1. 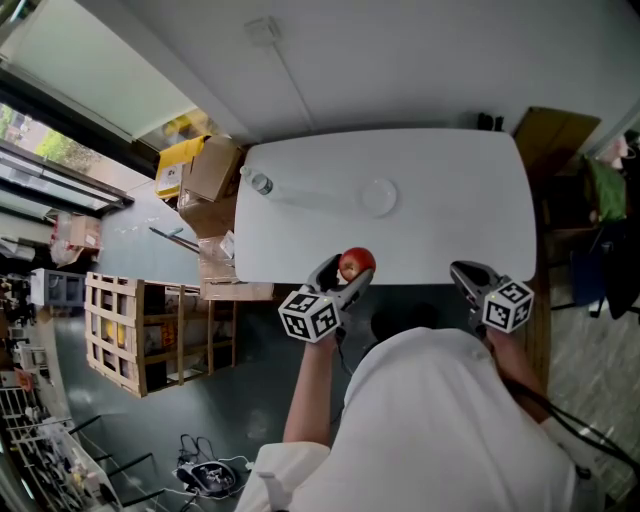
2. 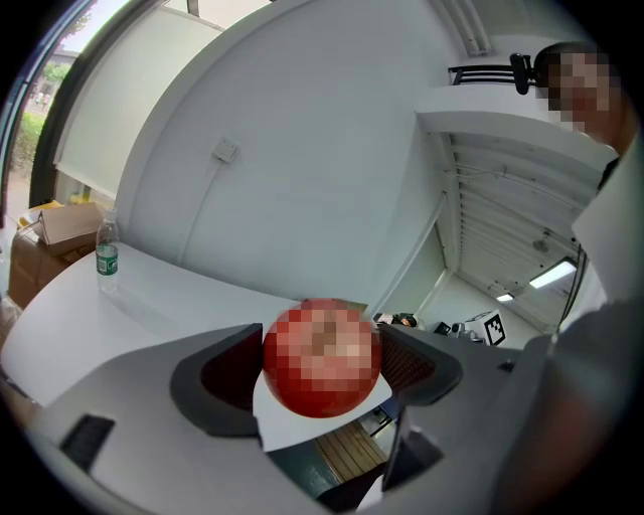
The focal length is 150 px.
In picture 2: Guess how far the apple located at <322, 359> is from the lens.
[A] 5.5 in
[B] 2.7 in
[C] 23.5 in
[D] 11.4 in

B

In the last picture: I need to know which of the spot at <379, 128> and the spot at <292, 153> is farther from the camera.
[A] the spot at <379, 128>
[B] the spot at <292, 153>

A

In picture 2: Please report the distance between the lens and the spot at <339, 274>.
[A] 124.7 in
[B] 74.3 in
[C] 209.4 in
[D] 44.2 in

D

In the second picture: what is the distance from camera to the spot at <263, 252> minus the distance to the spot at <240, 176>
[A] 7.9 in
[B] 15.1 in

A

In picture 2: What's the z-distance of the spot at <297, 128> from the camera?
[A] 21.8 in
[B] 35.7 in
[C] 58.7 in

A

